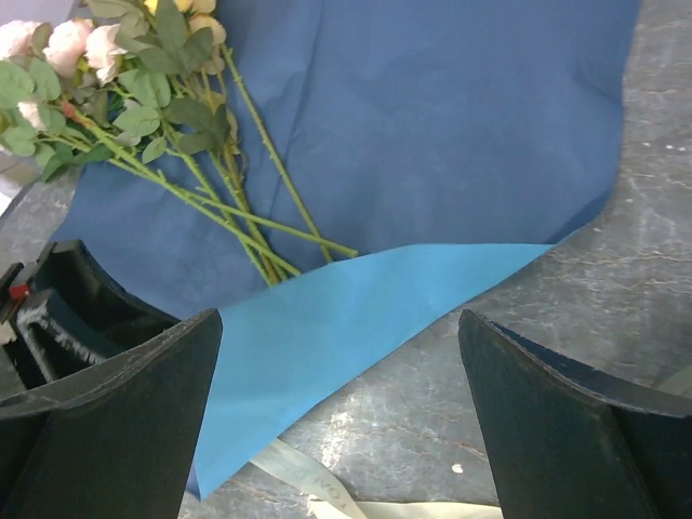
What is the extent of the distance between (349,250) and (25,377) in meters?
0.229

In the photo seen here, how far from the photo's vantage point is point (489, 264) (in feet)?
0.994

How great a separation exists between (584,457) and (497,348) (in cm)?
4.1

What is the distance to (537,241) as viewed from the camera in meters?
0.305

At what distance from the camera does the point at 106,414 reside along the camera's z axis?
7.8 centimetres

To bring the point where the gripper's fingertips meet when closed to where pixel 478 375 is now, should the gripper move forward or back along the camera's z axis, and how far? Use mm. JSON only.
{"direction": "back", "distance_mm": 19}

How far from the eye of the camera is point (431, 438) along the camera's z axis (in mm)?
306

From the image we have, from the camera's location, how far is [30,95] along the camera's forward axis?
17.94 inches

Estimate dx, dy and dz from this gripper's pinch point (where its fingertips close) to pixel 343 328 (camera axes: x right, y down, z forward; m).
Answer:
(0.001, 0.031, 0.173)

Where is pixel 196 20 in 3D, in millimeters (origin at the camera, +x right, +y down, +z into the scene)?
(-140, -228, 397)

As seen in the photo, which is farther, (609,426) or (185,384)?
(185,384)

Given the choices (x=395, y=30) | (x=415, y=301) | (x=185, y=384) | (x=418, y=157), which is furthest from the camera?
(x=395, y=30)

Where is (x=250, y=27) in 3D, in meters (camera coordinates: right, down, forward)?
(-0.099, -0.246, 0.442)

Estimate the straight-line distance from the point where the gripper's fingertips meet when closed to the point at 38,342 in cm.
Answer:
12.4

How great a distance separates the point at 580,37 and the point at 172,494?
0.388m

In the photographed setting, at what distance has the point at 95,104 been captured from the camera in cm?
45.2

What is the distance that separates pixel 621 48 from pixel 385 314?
0.264 meters

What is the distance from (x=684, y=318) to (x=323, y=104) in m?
0.323

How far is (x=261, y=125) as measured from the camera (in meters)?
0.404

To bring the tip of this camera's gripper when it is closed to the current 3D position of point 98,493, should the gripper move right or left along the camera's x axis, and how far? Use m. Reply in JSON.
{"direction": "left", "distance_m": 0.043}

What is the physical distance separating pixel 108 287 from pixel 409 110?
26.6cm

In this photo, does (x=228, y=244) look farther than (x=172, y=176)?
No

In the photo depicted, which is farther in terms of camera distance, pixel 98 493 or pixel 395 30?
pixel 395 30

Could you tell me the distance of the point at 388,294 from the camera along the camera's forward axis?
1.049 ft

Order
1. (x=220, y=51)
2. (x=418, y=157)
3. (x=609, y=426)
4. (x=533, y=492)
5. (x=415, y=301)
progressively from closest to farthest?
(x=609, y=426) < (x=533, y=492) < (x=415, y=301) < (x=418, y=157) < (x=220, y=51)

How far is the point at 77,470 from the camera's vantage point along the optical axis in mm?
70

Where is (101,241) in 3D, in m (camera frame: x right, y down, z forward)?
(-0.267, -0.021, 0.461)
